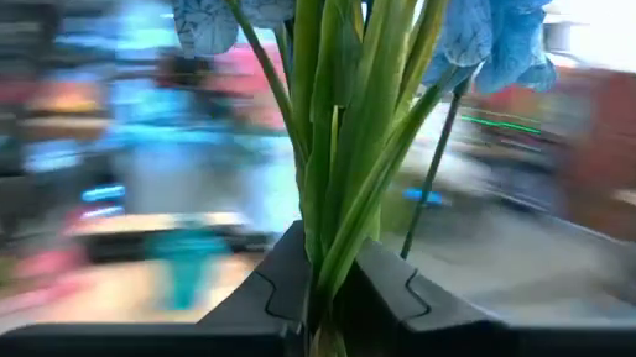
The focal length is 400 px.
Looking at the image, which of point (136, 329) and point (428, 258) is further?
point (428, 258)

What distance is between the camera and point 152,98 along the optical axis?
3.48 metres

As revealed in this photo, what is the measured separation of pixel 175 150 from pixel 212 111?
0.50m

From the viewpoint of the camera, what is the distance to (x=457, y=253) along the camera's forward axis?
3.25 m

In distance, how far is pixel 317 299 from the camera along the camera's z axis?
85mm

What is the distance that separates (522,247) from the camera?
368.4 cm

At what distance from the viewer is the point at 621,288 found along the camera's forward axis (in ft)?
8.35

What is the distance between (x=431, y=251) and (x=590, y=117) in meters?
2.42

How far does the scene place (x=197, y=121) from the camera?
3.66 metres

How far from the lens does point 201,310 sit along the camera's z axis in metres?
0.55

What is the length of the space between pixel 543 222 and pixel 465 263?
183.6cm

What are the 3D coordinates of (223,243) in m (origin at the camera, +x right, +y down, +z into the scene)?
(-0.173, 0.119, 0.723)

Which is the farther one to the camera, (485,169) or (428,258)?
(485,169)

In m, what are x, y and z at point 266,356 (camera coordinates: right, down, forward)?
(-0.004, 0.015, 0.034)

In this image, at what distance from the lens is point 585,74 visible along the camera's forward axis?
4158 millimetres

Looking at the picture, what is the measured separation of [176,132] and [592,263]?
12.672ft

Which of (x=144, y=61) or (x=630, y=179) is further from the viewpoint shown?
(x=630, y=179)

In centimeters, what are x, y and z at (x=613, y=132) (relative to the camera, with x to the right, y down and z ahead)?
(294.0, -45.9, 417.1)

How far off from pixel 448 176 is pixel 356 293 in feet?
11.73

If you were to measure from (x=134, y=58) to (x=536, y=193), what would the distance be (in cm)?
421.2

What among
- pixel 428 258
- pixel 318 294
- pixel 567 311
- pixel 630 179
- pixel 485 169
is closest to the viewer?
pixel 318 294

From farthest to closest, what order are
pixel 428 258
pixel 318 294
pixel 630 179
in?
pixel 630 179 > pixel 428 258 > pixel 318 294

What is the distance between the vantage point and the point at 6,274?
512mm
